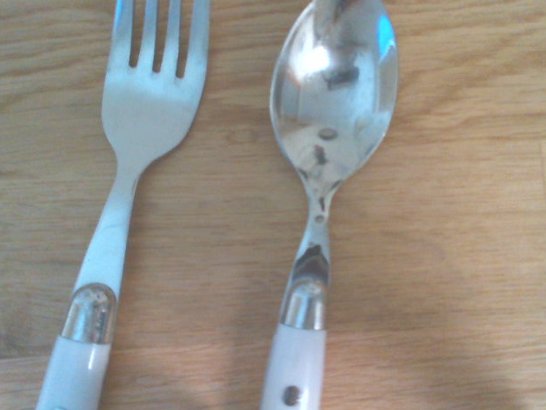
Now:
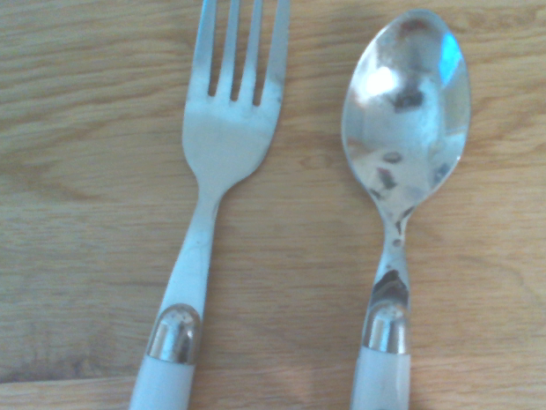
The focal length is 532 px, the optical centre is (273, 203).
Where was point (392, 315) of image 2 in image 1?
[310, 291]
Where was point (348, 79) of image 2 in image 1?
[277, 51]
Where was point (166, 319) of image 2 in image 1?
[78, 299]
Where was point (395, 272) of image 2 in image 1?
[318, 248]
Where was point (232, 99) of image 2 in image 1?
[155, 70]
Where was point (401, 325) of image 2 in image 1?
[318, 302]
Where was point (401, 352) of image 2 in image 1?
[316, 328]
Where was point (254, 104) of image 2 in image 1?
[178, 76]
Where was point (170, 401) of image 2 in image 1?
[82, 380]
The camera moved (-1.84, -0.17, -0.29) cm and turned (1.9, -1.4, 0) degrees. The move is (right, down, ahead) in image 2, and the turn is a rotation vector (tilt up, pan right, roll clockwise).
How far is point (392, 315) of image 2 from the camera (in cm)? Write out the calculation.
Match in image 1: (310, 291)
Lens distortion: small
Without the rotation = (310, 291) rotated by (-1.9, 1.4, 0) degrees = (323, 309)
Parallax in x = 323 - 392 = -69 px
Pixels from centre = 323 - 273 = 50 px
Depth = (focal length * move right - pixels from centre * move ahead) / parallax = (532 * (-1.84) - 50 * (-0.29)) / (-69) = (-978.88 - (-14.5)) / (-69) = -964.38 / (-69) = 14.0 cm
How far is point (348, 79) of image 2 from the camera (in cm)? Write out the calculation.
Match in image 1: (277, 51)
Lens distortion: small
Without the rotation = (277, 51) rotated by (-1.9, 1.4, 0) degrees = (290, 70)
Parallax in x = 290 - 348 = -58 px
Pixels from centre = 290 - 273 = 17 px
Depth = (focal length * move right - pixels from centre * move ahead) / parallax = (532 * (-1.84) - 17 * (-0.29)) / (-58) = (-978.88 - (-4.93)) / (-58) = -973.95 / (-58) = 16.8 cm
